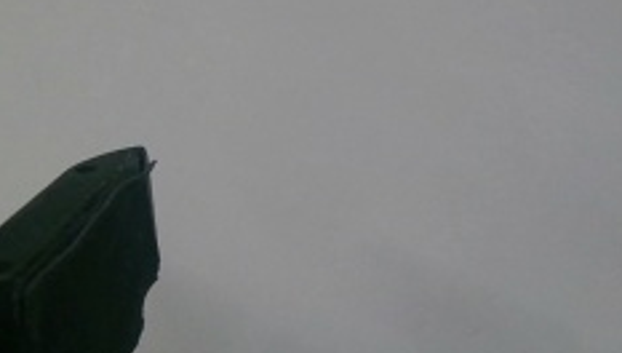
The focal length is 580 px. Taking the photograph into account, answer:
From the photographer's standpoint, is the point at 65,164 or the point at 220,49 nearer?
the point at 65,164

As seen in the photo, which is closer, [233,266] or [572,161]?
[233,266]

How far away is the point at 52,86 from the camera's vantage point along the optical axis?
0.20m

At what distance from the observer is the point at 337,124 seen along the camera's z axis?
21.4 centimetres

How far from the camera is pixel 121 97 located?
0.21 metres

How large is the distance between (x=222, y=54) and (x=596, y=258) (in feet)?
0.51

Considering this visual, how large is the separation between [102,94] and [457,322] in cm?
14.0

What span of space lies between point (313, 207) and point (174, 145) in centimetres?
5.1

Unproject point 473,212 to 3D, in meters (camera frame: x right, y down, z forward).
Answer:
(0.055, 0.012, 0.194)

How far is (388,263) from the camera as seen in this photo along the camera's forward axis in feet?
0.57

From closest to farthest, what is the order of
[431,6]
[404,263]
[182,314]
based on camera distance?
[182,314]
[404,263]
[431,6]

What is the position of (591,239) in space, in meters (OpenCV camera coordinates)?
(0.095, 0.021, 0.193)

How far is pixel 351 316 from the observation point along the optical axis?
16.0 centimetres

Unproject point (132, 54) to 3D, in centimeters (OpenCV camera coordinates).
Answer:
(-6.8, -4.7, 22.3)

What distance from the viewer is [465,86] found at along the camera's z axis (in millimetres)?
243

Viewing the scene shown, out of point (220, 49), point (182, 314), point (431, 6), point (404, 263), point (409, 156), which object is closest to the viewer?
point (182, 314)

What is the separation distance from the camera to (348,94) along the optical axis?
0.23 metres

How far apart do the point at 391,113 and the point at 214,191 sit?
0.256 ft

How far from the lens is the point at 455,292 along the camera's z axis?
171 mm

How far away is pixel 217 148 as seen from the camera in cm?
19.6

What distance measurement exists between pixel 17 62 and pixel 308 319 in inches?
5.55

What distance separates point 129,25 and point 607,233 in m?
0.20

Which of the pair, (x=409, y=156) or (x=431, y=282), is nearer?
(x=431, y=282)
